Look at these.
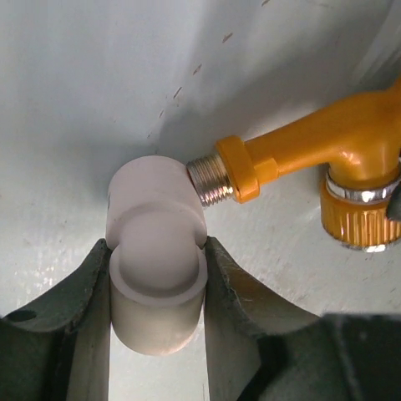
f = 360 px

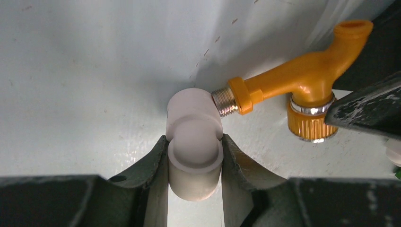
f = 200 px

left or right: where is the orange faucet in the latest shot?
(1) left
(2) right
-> 2
